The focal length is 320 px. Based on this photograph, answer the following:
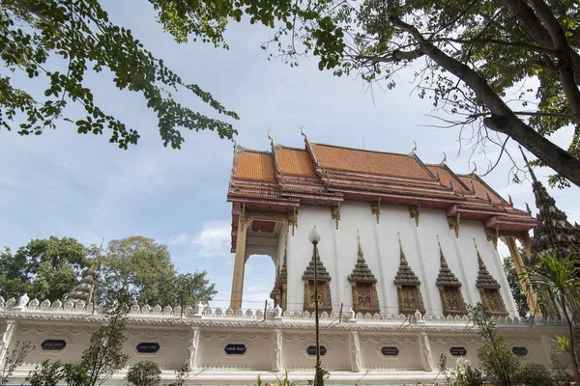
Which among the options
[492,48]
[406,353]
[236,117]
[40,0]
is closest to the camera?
[40,0]

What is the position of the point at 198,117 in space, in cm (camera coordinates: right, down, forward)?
(-128, -106, 450)

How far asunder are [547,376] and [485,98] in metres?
7.48

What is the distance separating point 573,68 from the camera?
4.45 m

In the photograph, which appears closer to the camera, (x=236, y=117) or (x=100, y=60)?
(x=100, y=60)

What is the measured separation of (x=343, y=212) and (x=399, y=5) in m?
10.7

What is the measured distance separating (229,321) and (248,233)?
33.1 feet

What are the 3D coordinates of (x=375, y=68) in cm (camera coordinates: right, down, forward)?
(200, -291, 752)

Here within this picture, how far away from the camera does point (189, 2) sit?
4000 mm

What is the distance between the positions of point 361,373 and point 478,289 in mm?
9488

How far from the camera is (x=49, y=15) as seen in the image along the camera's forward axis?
3.50 meters

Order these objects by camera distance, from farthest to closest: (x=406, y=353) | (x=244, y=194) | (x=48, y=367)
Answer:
(x=244, y=194) > (x=406, y=353) > (x=48, y=367)

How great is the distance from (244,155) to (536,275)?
14.4 metres

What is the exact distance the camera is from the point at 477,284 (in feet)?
51.5

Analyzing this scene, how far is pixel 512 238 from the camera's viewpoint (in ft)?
61.1

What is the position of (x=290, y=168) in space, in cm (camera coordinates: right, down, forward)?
(3, -136, 1772)

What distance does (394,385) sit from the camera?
9.06 meters

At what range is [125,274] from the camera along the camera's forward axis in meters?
23.1

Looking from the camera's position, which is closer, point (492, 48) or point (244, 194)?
point (492, 48)

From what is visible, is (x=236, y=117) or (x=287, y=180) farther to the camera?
(x=287, y=180)

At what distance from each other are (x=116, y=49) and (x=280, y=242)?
15.0 metres

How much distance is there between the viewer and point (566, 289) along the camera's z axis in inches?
399

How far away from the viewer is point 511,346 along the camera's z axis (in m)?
11.1
